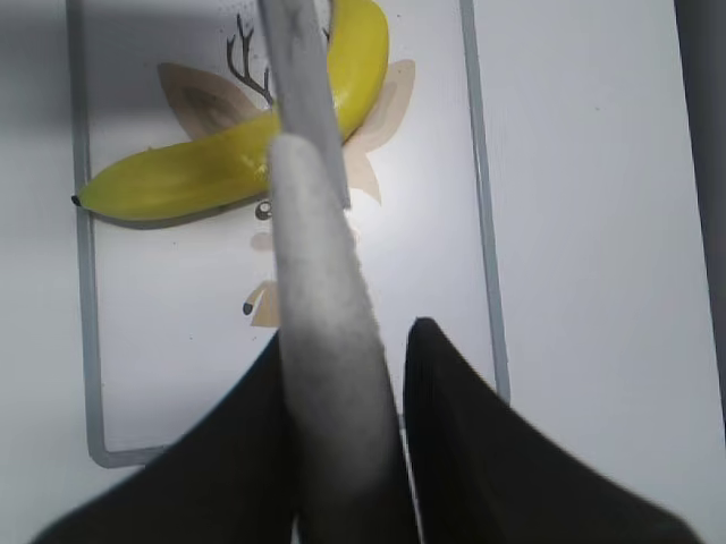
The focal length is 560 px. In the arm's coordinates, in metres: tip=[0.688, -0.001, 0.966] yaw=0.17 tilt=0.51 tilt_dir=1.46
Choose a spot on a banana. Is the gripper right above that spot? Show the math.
Banana: at (239, 159)
Spot straight below the gripper: (359, 367)
Error right in the image ~ -0.032 m
Error up in the image ~ 0.079 m
Image right, in the arm's axes = (cos(yaw), sin(yaw)) = (cos(0.17), sin(0.17)) = (0.986, 0.169)
Image up, in the arm's axes = (-sin(yaw), cos(yaw)) = (-0.169, 0.986)
Move = error right * image right + error up * image up = -0.032 * (0.986, 0.169) + 0.079 * (-0.169, 0.986) = (-0.045, 0.072) m
Target = tip + move = (0.688, -0.001) + (-0.045, 0.072) = (0.643, 0.071) m
Distance to move = sqrt((-0.045)**2 + 0.072**2) = 0.085 m
Lined up (within 0.02 m)? 0.085 >= 0.02, so no
